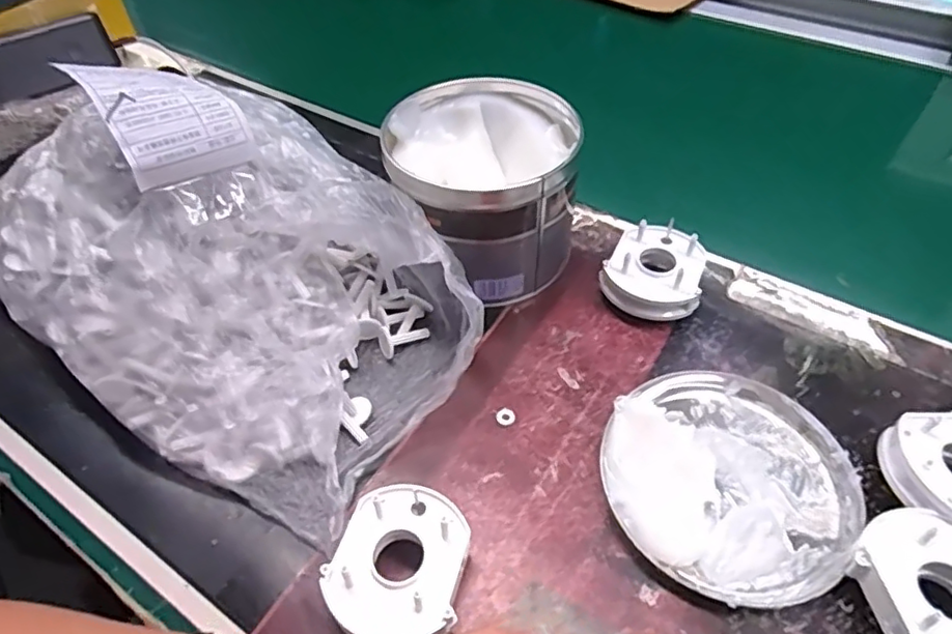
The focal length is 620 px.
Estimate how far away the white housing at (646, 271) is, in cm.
42.3
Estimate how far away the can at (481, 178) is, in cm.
43.6
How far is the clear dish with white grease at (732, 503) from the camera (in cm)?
33.1
